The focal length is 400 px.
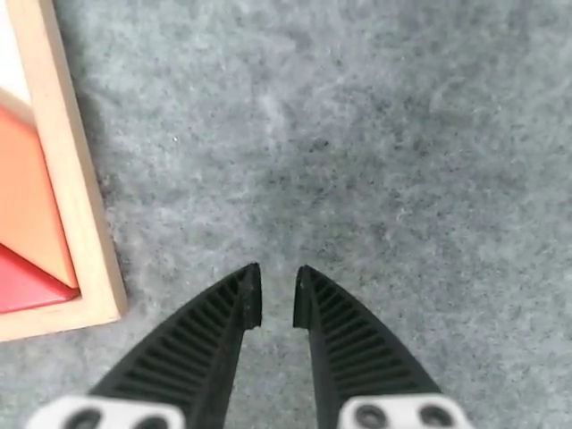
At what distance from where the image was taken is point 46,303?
0.128m

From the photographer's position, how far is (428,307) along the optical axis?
0.471 ft

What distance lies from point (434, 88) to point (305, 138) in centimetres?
4.5

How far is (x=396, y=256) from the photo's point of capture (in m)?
0.140

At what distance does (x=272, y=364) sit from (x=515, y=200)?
10.1 centimetres

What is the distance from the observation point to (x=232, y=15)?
127mm

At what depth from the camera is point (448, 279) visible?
0.142 meters

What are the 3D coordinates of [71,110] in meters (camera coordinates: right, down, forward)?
(-0.068, -0.032, 0.123)

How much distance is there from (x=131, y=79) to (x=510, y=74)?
0.123 meters

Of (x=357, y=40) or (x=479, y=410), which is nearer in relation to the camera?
(x=357, y=40)

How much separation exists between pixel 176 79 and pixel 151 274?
65 mm

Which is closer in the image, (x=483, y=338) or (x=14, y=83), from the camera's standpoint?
(x=14, y=83)

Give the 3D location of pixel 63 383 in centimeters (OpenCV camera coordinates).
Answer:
(-8.2, 6.0, 14.3)

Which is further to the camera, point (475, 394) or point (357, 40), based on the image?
point (475, 394)

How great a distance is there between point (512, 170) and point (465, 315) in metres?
0.053

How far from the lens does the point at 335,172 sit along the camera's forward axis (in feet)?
0.441

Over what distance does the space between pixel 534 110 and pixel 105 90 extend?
14.0 centimetres

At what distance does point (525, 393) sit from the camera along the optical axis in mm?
150

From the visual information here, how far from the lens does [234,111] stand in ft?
0.430

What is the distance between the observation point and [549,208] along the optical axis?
0.458 ft

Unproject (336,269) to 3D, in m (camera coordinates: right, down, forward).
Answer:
(0.014, 0.019, 0.139)
